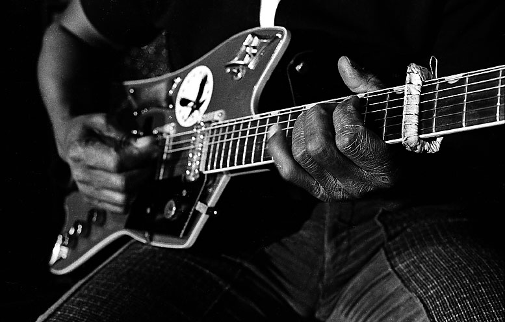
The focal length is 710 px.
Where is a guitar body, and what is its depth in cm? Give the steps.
Pixel: (176, 167)
Edges: (65, 272), (273, 27)
Span in pixels = √((273 − 65)² + (272 − 27)²) = 321 px
True span ≈ 46.0 cm
Depth = focal length × true span / span in pixels = 710 × 46.0 / 321 = 101.7 cm
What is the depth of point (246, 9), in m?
1.040
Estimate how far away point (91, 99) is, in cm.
113.0
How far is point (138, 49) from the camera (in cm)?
113.8
